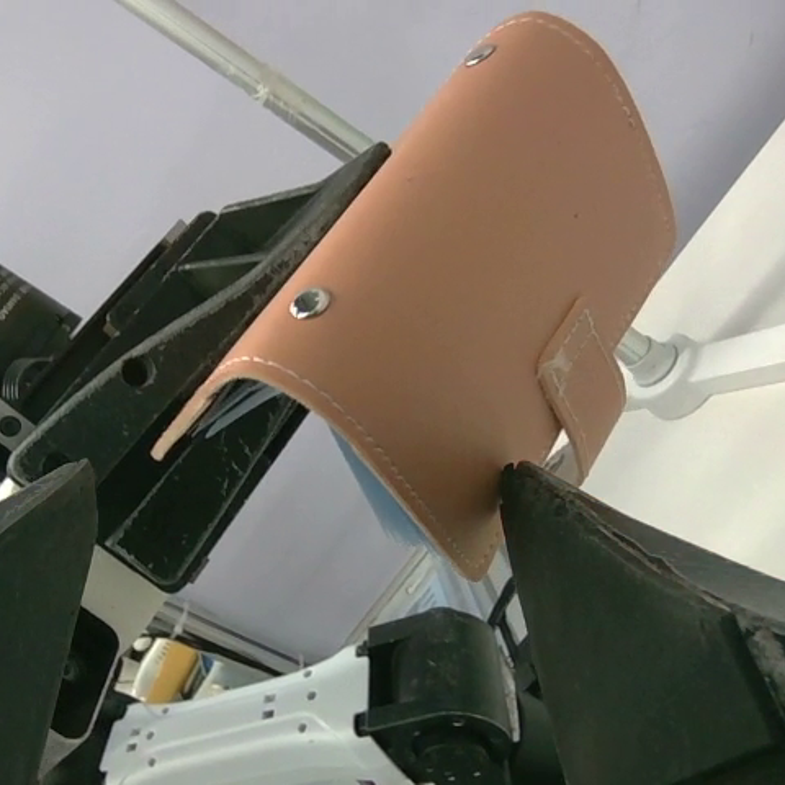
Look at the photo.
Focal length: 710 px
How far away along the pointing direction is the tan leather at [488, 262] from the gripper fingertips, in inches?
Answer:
0.9 in
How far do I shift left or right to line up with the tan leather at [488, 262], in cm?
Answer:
3.6 cm right
